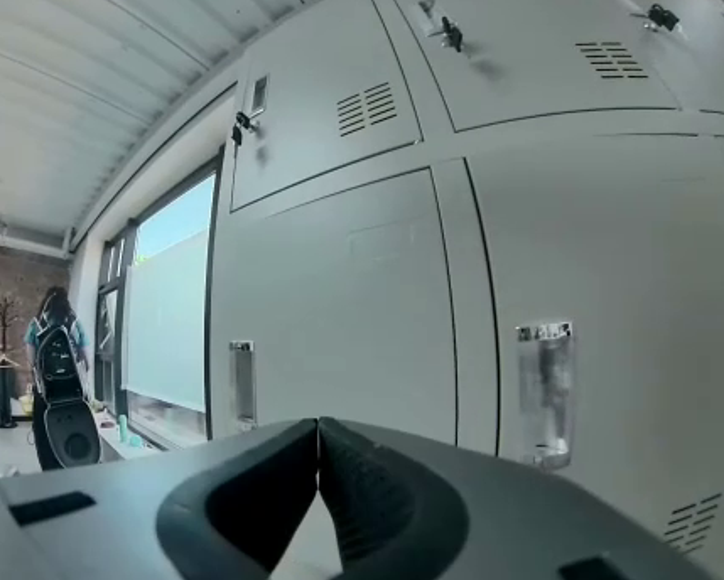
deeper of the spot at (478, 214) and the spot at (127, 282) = spot at (127, 282)
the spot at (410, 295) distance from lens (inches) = 8
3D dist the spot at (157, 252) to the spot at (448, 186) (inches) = 95
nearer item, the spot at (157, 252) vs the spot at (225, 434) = spot at (225, 434)
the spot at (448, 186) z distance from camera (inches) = 8
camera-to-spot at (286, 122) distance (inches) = 12
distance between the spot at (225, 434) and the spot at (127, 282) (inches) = 109
